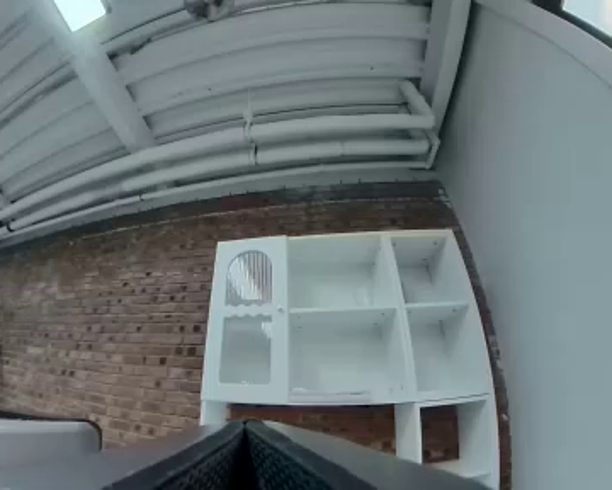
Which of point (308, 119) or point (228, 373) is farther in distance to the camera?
point (308, 119)

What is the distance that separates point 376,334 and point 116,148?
6.952 ft

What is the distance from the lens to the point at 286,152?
1.46 metres

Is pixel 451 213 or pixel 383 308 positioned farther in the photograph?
pixel 451 213

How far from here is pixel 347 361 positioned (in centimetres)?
103.0

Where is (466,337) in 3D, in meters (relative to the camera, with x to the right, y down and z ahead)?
(0.628, 0.325, 0.908)

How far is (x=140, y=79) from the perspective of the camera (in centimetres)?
129.3

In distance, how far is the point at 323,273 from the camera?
1.26 m

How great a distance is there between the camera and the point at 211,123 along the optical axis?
1.61 m

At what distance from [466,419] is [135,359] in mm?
1576

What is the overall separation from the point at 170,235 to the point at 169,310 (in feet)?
1.77

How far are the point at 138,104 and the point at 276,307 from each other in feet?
5.30

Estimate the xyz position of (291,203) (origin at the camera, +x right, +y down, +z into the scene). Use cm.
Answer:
(-8.7, -26.3, 164.1)

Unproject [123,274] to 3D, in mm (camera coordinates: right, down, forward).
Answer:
(-1161, 158, 1376)

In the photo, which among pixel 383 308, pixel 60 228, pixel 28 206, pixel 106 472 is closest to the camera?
pixel 106 472

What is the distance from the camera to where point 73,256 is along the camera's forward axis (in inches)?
58.89

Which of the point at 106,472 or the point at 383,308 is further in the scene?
the point at 383,308

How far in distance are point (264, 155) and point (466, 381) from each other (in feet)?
4.75

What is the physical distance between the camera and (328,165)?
1588 millimetres

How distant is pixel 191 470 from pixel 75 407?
1692 mm

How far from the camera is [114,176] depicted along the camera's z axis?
1.47 meters

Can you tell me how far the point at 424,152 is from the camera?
150.0 centimetres

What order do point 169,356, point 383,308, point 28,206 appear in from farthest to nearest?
point 28,206 → point 169,356 → point 383,308
